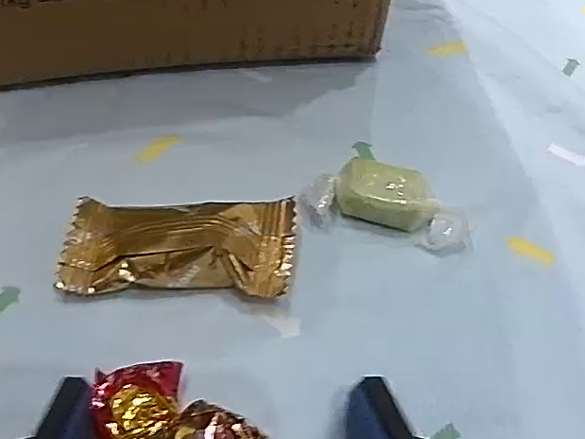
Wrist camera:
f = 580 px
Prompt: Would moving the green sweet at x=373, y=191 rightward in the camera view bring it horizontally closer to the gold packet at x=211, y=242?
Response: No

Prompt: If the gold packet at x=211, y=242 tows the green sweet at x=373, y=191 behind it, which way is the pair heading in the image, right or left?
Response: Left

